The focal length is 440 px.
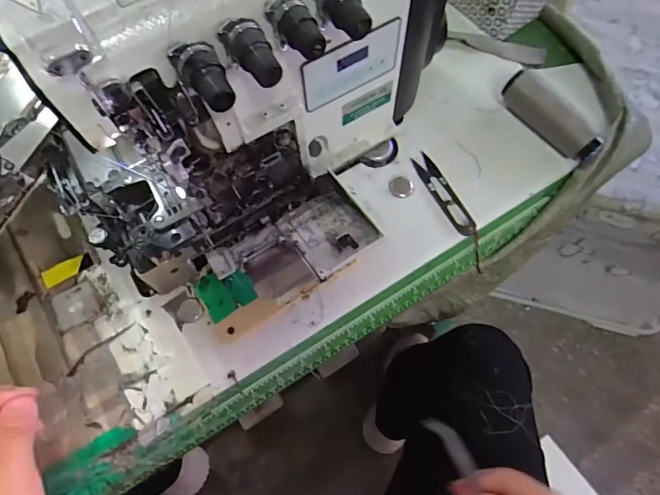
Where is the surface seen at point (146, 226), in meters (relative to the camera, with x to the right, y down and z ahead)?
(-0.138, -0.016, 0.328)

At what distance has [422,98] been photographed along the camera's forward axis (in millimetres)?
492

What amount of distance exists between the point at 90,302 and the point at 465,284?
558 millimetres

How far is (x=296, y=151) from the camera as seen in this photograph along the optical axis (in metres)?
0.405

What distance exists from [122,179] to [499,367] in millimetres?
493

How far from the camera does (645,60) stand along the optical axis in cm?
88.8

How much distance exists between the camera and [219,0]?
24.5 cm

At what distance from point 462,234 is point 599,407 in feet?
3.367

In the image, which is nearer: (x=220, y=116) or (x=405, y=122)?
(x=220, y=116)

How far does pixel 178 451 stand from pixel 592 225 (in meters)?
0.819

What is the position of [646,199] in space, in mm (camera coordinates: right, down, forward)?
(555, -83, 763)

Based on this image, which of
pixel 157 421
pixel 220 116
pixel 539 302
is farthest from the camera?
pixel 539 302

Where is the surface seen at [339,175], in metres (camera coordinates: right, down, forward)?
(0.010, -0.076, 0.455)

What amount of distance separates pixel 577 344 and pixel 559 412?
188mm

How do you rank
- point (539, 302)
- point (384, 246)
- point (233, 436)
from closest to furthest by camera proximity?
point (384, 246)
point (233, 436)
point (539, 302)

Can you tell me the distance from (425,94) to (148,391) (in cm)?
41.7

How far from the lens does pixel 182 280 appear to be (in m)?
0.404

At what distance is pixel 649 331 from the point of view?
1.240 meters

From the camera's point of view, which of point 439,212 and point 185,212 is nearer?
point 185,212

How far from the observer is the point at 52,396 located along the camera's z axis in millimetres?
379

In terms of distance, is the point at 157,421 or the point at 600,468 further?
the point at 600,468

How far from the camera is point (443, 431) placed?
0.369 m

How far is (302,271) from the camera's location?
0.369 metres
